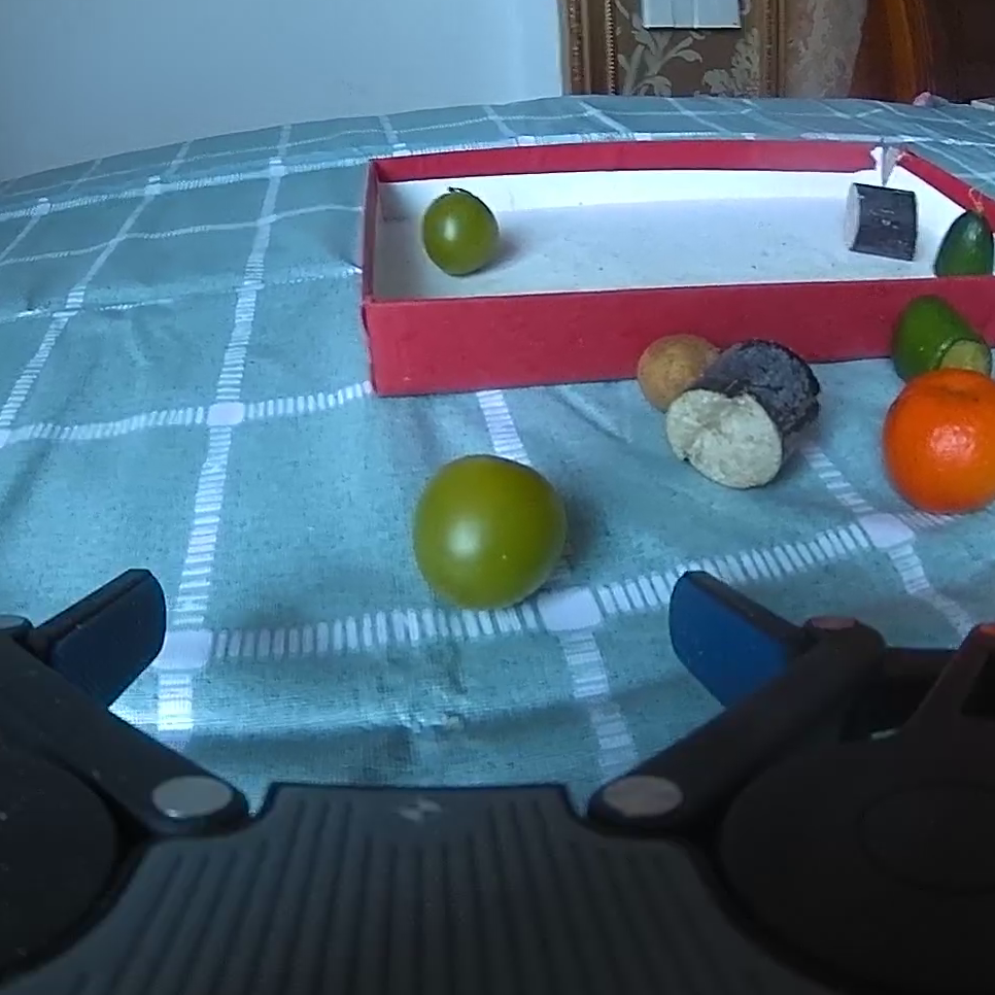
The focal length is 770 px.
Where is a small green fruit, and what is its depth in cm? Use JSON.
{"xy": [459, 232], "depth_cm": 31.1}
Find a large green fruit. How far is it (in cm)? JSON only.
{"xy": [488, 530], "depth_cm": 15.7}
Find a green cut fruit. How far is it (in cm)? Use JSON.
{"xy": [936, 338], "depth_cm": 21.1}
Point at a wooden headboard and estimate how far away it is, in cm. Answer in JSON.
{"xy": [956, 6], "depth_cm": 101.7}
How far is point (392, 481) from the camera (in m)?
0.213
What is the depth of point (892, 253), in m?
0.319
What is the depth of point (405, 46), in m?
0.866
